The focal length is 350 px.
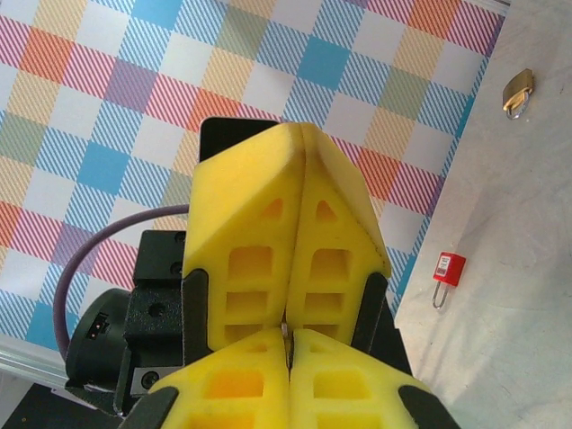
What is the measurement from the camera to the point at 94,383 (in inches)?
7.01

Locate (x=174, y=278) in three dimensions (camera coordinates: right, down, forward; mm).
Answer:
(-42, 24, 132)

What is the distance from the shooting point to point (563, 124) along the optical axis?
0.425 metres

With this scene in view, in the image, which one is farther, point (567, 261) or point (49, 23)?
point (49, 23)

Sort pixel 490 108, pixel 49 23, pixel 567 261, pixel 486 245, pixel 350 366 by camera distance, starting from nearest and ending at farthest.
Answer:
pixel 350 366 < pixel 567 261 < pixel 486 245 < pixel 490 108 < pixel 49 23

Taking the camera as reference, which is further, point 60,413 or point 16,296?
point 60,413

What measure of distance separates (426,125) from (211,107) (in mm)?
441

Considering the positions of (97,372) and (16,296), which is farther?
(16,296)

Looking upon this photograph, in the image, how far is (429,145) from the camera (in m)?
0.730

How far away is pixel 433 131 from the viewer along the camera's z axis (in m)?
0.729

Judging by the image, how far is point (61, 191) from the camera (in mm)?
709

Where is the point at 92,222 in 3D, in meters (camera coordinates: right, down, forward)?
(-0.397, 0.017, 0.714)

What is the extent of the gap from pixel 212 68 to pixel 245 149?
2.284 ft

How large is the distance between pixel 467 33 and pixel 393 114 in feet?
0.736

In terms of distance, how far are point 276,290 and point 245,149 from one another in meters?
0.034

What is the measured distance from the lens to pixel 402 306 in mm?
666

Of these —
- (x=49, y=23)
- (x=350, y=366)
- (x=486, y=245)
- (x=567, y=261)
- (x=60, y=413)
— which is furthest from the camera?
(x=60, y=413)

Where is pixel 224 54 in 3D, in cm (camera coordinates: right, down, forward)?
(-12.4, -32.2, 70.6)

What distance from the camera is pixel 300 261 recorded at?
0.081 m

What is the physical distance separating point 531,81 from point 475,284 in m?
0.300

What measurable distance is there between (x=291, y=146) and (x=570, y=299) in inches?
15.39

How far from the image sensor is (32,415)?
30.49 inches

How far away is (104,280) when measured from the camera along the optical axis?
0.722m
